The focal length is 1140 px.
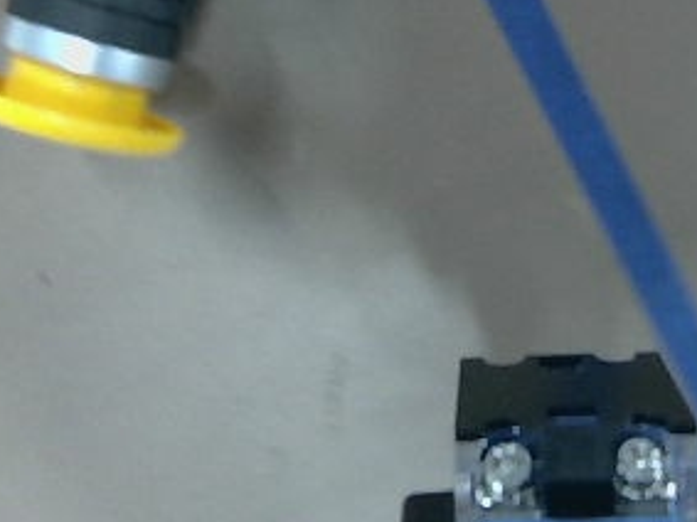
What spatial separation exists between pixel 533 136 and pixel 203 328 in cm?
7.8

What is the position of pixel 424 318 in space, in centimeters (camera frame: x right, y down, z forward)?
(1.6, 1.2, 23.8)

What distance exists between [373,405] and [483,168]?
5.5 cm

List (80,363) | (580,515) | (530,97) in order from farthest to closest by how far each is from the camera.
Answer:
(80,363)
(530,97)
(580,515)

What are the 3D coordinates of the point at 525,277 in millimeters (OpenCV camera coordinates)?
(36, 3, 234)

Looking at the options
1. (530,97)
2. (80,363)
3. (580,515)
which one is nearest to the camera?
(580,515)

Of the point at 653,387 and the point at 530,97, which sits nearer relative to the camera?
the point at 653,387

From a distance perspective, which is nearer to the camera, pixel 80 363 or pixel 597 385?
pixel 597 385

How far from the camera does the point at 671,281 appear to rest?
0.232 meters

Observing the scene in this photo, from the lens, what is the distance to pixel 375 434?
0.246m

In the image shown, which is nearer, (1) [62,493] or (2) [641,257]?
(2) [641,257]

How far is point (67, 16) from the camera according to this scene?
0.626 feet

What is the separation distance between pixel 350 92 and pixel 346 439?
0.241 feet

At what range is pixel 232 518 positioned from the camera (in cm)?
25.3

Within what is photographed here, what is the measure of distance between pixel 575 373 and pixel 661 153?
77 mm

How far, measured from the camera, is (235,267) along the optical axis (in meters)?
0.238

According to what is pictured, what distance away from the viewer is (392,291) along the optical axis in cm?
23.7

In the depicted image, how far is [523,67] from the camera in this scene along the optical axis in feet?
0.729

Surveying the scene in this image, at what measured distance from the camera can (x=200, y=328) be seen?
0.242 metres

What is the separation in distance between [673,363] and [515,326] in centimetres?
3.4

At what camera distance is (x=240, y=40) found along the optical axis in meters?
0.226

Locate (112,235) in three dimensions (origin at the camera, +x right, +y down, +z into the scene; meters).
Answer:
(-0.047, -0.006, 0.238)

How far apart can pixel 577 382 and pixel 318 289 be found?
0.287 feet
